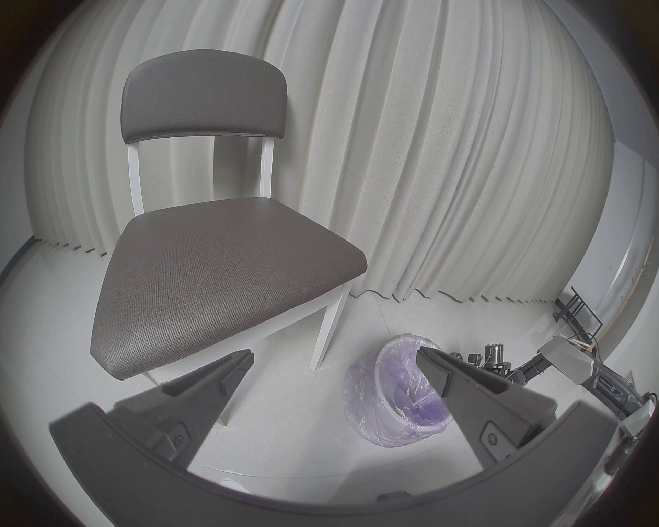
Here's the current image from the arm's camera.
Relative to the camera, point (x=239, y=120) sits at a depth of 12.4 in.
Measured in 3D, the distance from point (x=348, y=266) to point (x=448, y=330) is 32.7 in.
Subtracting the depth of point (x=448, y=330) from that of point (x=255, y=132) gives -15.5 in.
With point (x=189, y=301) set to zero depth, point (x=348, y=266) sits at 4.5 in.
